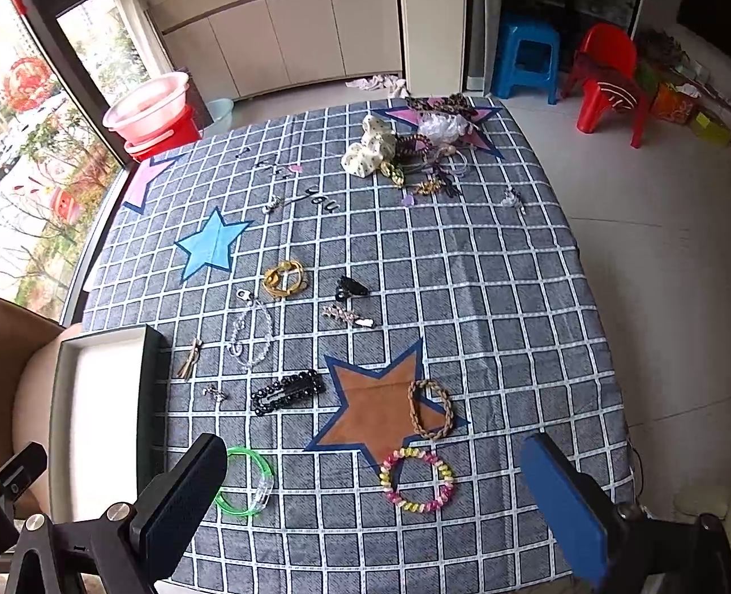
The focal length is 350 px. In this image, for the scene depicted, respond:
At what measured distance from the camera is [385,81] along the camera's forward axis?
5.095ft

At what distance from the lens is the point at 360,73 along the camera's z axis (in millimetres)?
1546

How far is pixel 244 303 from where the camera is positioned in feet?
1.367

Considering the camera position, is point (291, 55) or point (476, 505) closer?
point (476, 505)

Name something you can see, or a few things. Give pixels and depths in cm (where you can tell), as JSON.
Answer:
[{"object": "gold chain", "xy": [284, 279]}, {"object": "red chair", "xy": [608, 81]}, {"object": "braided bracelet", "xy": [430, 410]}, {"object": "black beaded clip", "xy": [288, 390], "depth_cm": 35.5}, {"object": "blue stool", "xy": [525, 56], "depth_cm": 127.8}, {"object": "green bangle", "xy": [246, 481]}]

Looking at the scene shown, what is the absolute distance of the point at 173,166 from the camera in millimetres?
591

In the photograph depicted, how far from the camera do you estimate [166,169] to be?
0.591 meters

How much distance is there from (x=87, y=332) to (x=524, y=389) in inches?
24.74

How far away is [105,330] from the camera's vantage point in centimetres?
39.0

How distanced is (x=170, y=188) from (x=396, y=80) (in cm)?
144.4

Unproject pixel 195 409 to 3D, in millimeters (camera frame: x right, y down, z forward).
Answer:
(-201, 126, 359)

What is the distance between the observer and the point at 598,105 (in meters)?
1.155

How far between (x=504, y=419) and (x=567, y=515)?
0.908ft

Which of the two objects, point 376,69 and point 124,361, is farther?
point 376,69

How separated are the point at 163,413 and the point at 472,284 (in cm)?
40.6

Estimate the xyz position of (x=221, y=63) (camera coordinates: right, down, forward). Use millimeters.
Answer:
(-728, -1221, 1380)

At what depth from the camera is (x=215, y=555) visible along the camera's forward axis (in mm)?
278

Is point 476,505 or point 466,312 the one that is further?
point 466,312
